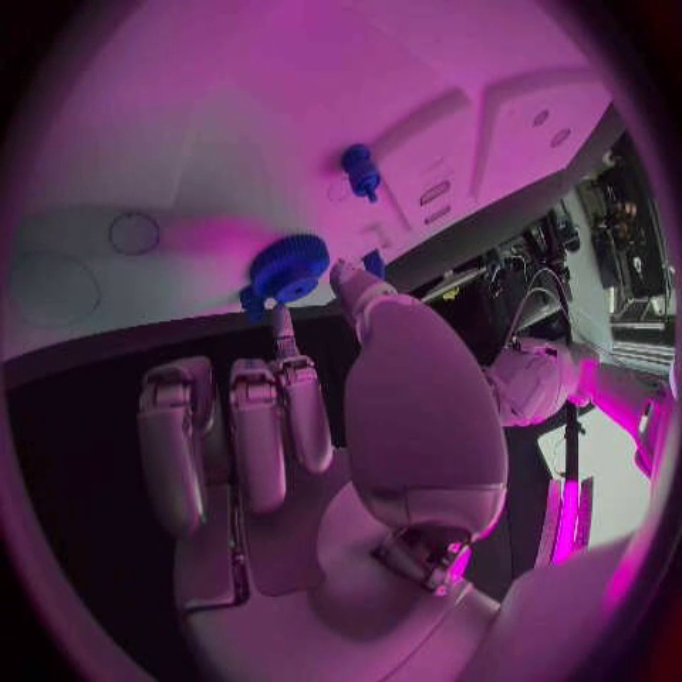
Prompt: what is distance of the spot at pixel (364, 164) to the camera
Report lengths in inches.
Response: The camera is separated from the spot at pixel (364, 164) by 2.8 in.

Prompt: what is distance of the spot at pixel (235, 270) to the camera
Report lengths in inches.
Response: The camera is separated from the spot at pixel (235, 270) by 4.6 in.

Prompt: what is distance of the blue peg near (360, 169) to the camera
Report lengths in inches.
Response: The camera is separated from the blue peg near (360, 169) by 2.8 in.

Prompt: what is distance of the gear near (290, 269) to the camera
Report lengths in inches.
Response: The camera is separated from the gear near (290, 269) by 4.8 in.

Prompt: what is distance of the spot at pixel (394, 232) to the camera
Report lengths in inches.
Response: The camera is separated from the spot at pixel (394, 232) by 6.4 in.

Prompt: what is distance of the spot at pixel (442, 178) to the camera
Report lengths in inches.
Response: The camera is separated from the spot at pixel (442, 178) by 3.7 in.

